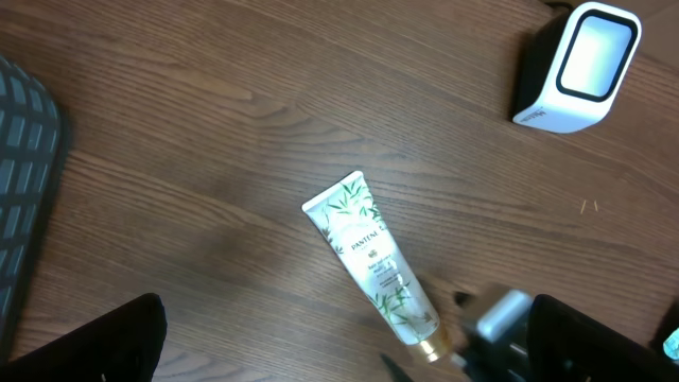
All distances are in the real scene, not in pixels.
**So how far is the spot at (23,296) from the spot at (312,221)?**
29.3 cm

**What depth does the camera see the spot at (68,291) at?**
34.4 cm

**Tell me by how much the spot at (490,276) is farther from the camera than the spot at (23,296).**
8.5 cm

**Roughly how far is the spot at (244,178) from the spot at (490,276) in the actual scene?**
31.5 cm

